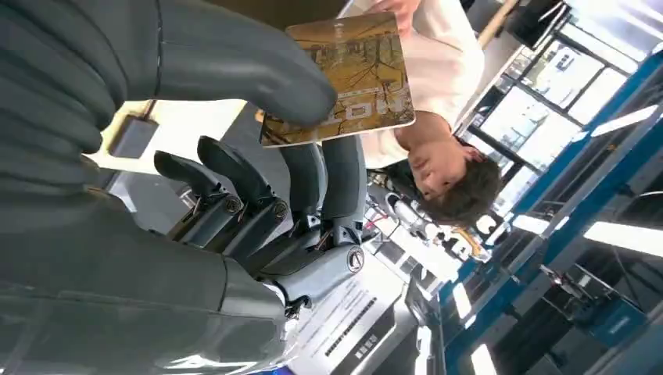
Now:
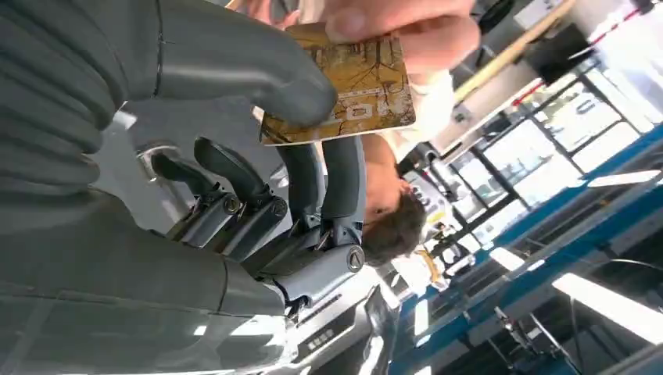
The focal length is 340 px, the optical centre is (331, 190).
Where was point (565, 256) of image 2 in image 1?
[589, 207]
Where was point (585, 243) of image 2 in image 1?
[604, 190]
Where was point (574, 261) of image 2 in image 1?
[598, 210]
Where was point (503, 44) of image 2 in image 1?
[484, 21]
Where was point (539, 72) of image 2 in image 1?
[520, 39]
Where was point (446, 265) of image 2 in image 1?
[484, 236]
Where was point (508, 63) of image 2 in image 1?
[491, 38]
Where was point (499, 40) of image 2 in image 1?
[479, 19]
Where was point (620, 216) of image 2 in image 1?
[631, 157]
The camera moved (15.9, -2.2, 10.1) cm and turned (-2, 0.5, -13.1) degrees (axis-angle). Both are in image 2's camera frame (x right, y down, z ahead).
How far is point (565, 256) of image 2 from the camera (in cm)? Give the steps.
Same point in image 1: (589, 207)
Lens distortion: small
With the camera's turn undone = (589, 207) rotated by (2, -0.5, 13.1) degrees = (574, 252)
Disparity in x = 574 - 565 = 9 px, too small to triangulate
Estimated depth: about 353.5 cm
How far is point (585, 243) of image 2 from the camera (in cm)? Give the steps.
Same point in image 1: (604, 190)
Lens distortion: small
With the camera's turn undone = (604, 190) rotated by (2, -0.5, 13.1) degrees = (593, 239)
Disparity in x = 593 - 585 = 8 px, too small to triangulate
Estimated depth: about 349.4 cm
